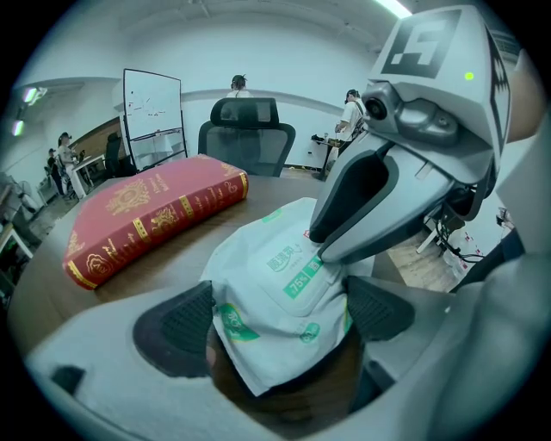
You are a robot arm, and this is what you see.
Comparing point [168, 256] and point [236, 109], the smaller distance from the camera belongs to point [168, 256].
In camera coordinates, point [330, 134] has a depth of 2456 millimeters.
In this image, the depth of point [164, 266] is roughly 112 millimeters.
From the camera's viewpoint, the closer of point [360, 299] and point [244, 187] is point [360, 299].
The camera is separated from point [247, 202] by 225 millimeters.
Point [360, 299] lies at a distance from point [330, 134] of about 3221 millimeters.
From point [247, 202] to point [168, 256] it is 146 millimeters.
